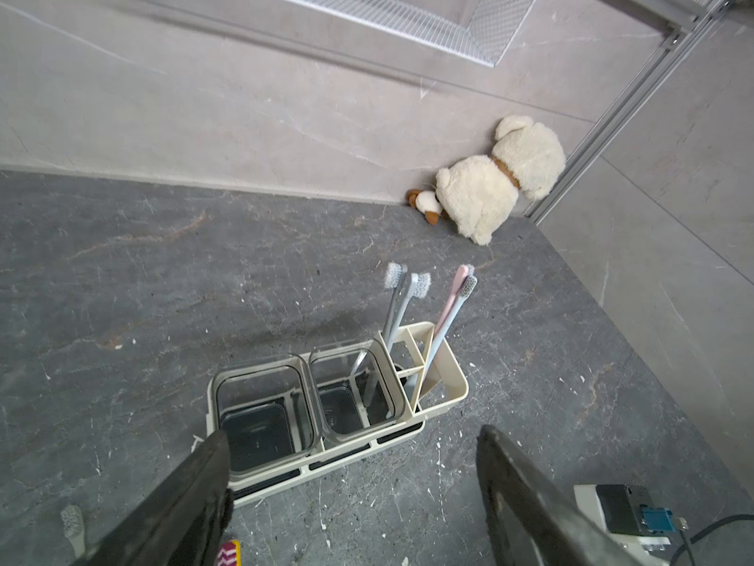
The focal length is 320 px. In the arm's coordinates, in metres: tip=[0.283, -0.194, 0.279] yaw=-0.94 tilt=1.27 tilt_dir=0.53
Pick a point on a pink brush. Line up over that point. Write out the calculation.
Pink brush: at (466, 270)
Going straight down, the gripper lands at: (264, 554)
Error right in the image ≈ 0.138 m
Error up in the image ≈ 0.186 m
Image right, in the arm's axes = (cos(yaw), sin(yaw)) = (cos(-0.94), sin(-0.94)) = (0.590, -0.808)
Image up, in the arm's axes = (-sin(yaw), cos(yaw)) = (0.808, 0.590)
Move = error right × image right + error up × image up = 0.138 × (0.590, -0.808) + 0.186 × (0.808, 0.590) = (0.232, -0.002) m
Goal = tip + move = (0.283, -0.194) + (0.232, -0.002) = (0.515, -0.196) m
Length of the move = √(0.232² + (-0.002)²) = 0.232 m
Lined up to begin with (within 0.02 m)? 0.232 ≥ 0.02, so no
